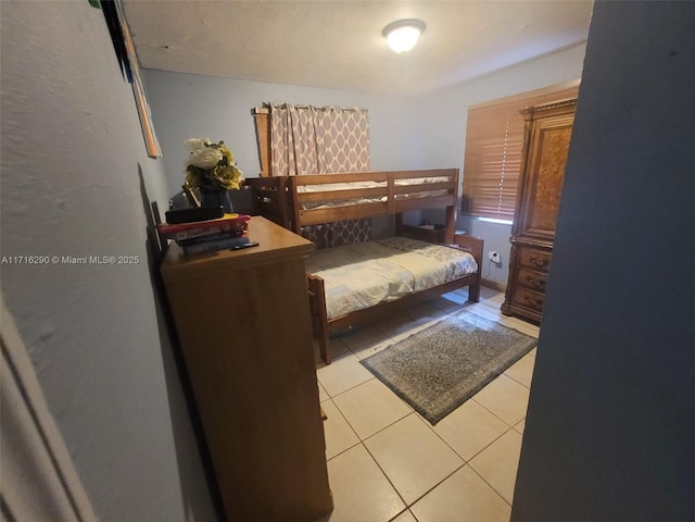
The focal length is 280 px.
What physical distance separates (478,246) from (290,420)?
2408mm

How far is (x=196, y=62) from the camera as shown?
2205 millimetres

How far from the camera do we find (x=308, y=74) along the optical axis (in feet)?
8.34

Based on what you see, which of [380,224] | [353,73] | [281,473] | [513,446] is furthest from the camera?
[380,224]

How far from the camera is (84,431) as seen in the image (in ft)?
0.82

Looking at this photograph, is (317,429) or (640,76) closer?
(640,76)

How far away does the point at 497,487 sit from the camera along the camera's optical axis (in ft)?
3.96

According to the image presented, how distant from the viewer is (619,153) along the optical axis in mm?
533

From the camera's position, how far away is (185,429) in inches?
28.8

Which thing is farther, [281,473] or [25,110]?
[281,473]

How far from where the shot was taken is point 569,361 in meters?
0.68

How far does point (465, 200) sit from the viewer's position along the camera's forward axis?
128 inches

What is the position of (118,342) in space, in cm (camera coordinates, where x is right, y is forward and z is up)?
(-31, 38, -11)

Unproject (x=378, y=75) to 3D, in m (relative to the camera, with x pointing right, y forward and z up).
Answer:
(0.29, 2.66, 1.75)

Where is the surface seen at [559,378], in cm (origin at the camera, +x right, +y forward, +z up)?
(53, 71, -30)

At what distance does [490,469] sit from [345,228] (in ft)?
8.43

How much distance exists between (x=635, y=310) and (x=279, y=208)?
2045 mm

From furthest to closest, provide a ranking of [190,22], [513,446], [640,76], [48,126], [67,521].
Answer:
[190,22]
[513,446]
[640,76]
[48,126]
[67,521]

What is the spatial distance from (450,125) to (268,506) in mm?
3664

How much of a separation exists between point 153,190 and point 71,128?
1.00 meters

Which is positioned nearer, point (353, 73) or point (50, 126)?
point (50, 126)

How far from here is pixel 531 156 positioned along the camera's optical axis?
2.19m

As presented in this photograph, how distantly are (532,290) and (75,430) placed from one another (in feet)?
9.13
